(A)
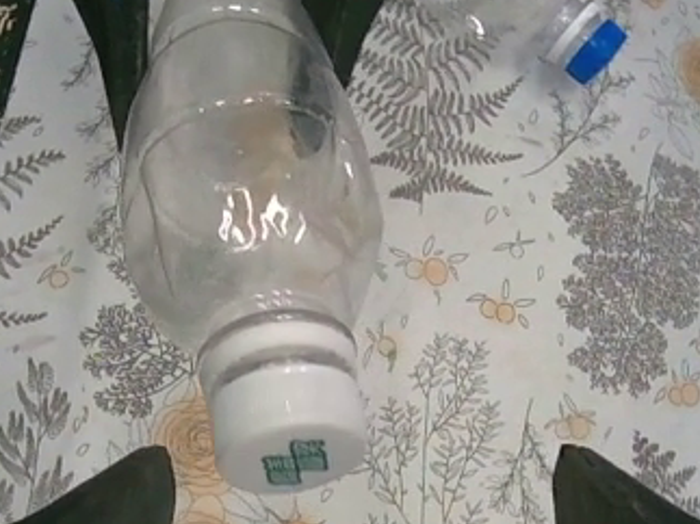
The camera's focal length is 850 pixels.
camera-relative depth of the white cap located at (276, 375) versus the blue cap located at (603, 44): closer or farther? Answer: closer
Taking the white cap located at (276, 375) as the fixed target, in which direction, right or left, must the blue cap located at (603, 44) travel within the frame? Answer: left
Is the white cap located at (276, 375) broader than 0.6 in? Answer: Yes
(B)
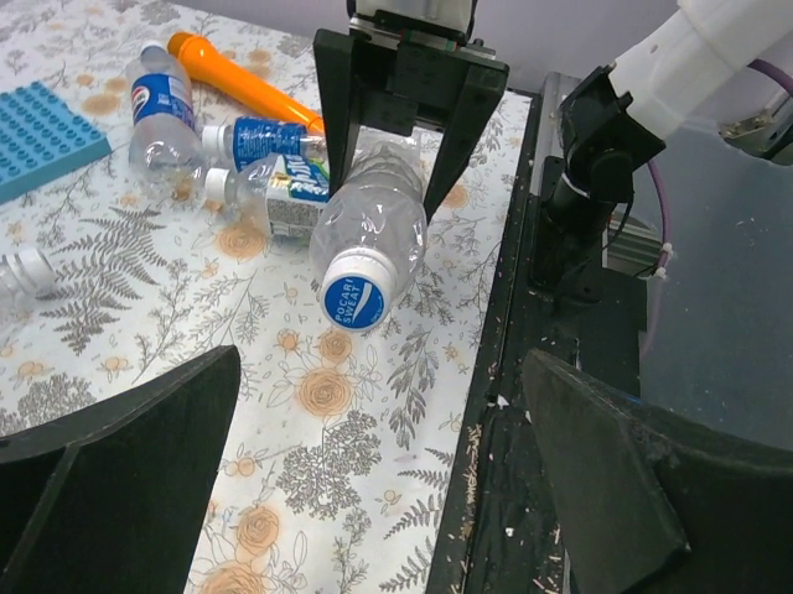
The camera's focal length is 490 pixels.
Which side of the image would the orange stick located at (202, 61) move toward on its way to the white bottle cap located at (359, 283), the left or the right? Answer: right
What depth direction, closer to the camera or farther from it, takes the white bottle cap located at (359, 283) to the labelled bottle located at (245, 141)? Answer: farther
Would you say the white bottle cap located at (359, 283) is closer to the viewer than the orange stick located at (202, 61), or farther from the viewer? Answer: closer
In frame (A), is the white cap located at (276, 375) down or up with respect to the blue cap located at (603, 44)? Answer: down
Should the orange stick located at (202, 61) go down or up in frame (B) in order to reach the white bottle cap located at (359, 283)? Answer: down
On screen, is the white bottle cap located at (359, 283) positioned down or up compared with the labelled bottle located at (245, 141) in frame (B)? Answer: down
